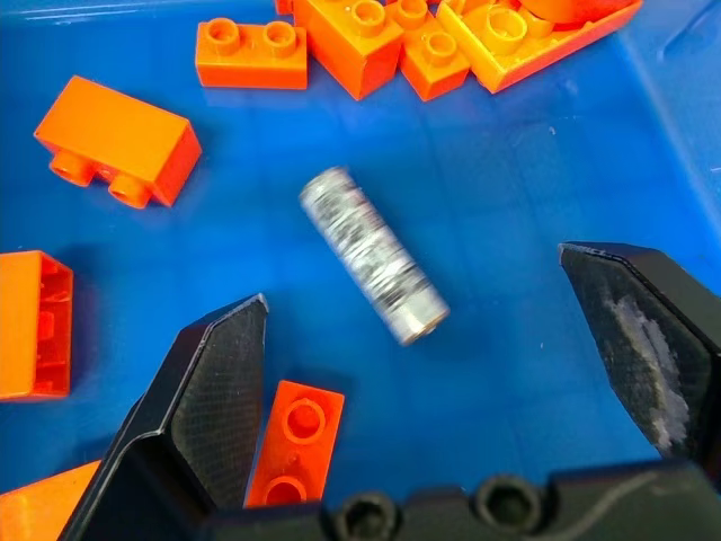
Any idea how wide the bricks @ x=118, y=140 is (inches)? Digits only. 0.9
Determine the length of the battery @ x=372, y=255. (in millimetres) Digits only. 51
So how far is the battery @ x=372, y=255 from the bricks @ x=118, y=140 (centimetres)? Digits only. 7.1
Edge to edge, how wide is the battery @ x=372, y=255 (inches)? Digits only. 0.6
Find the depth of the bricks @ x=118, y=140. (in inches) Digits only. 4.4
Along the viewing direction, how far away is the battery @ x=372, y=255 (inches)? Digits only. 4.5
